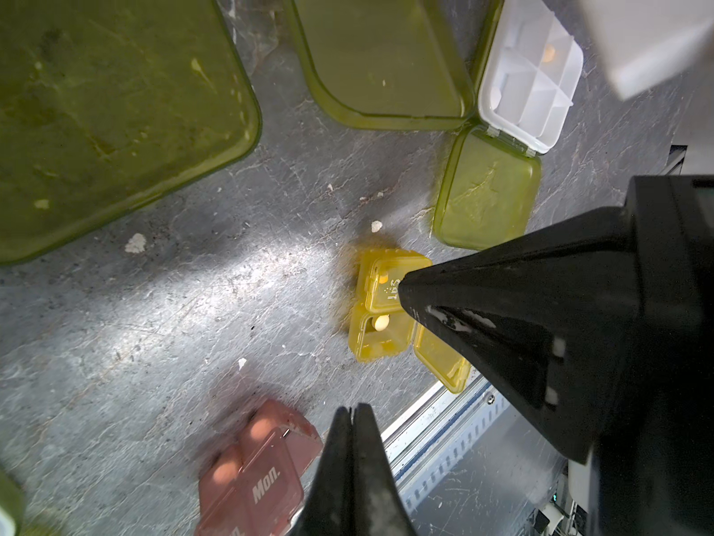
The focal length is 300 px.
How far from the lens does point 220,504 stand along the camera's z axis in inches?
5.55

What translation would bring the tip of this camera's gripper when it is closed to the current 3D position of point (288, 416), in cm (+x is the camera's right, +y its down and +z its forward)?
(-3.5, 2.7, 6.4)

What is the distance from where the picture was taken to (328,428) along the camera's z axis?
20.3 centimetres

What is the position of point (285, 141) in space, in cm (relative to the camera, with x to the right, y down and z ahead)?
(-3.1, -5.2, 12.8)

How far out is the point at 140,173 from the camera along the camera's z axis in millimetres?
103

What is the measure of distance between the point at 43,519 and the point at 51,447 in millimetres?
34

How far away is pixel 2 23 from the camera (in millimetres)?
76

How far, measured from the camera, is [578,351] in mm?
78

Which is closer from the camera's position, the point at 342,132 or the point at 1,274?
the point at 1,274

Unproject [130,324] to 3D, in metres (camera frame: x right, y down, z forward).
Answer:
(-0.091, 0.021, 0.119)

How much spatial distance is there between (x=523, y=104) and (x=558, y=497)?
0.771 meters

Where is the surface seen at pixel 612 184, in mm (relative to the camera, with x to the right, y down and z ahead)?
(282, -87, 331)

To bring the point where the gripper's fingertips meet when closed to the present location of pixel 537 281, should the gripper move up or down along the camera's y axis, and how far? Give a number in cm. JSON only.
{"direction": "up", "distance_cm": 4.3}

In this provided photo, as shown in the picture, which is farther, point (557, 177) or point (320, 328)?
point (557, 177)

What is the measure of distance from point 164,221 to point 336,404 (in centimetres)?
14.5

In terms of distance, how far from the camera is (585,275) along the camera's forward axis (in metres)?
0.076

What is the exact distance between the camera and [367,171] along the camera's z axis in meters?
0.155

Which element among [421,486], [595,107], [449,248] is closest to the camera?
[449,248]

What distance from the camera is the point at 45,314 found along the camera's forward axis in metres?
0.103

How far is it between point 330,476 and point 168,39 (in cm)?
12.9

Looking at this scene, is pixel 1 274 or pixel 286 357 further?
pixel 286 357

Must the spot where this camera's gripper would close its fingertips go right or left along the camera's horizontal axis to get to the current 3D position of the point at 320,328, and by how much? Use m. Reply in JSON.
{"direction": "left", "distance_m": 0.020}

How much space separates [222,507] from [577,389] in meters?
0.151

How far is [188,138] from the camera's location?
0.106m

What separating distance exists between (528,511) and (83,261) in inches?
29.39

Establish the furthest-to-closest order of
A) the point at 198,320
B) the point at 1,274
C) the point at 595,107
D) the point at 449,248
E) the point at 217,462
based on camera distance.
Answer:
the point at 595,107 → the point at 449,248 → the point at 217,462 → the point at 198,320 → the point at 1,274

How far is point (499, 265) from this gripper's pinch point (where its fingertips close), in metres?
0.068
